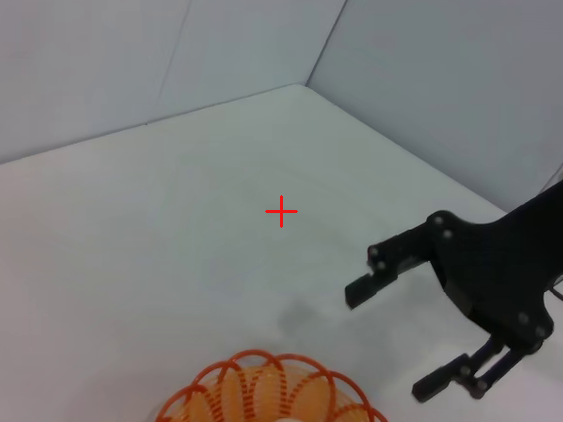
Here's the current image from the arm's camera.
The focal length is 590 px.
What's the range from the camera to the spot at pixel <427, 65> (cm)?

Roughly 85.7 cm.

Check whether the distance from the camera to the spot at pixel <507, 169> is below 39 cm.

No.

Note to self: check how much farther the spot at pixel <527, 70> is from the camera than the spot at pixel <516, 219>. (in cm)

Roughly 43.0 cm.

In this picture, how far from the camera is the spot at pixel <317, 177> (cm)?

Roughly 71.2 cm.

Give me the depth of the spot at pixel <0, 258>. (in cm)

Roughly 41.0 cm.

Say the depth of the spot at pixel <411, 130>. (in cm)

Roughly 90.3 cm.

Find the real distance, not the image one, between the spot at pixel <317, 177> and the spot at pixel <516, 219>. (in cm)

Roughly 35.6 cm.

